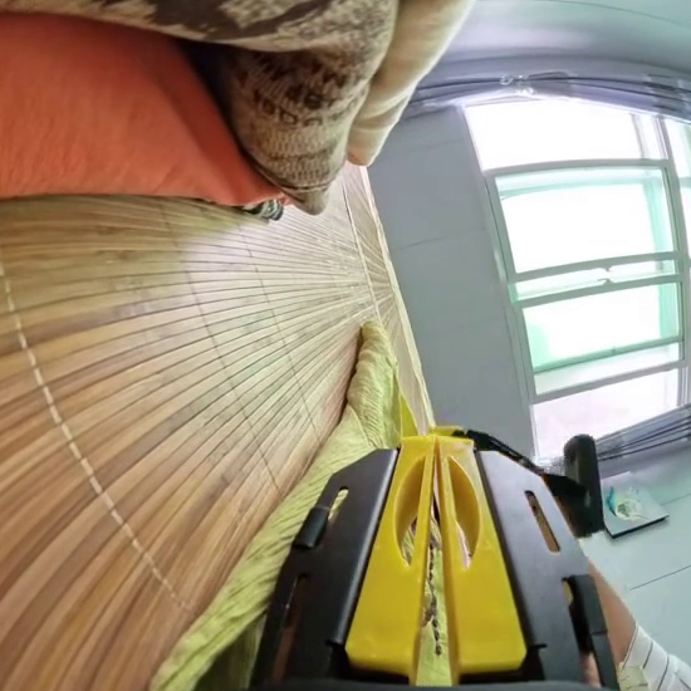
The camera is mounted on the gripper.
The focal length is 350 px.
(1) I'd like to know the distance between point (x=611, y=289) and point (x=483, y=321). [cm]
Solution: 105
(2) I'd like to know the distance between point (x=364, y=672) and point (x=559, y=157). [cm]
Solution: 288
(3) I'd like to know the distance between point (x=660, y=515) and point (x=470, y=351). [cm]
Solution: 182
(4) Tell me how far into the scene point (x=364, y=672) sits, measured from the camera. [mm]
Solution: 48
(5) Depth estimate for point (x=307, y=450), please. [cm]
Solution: 23
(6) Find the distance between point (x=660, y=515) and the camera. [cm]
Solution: 158
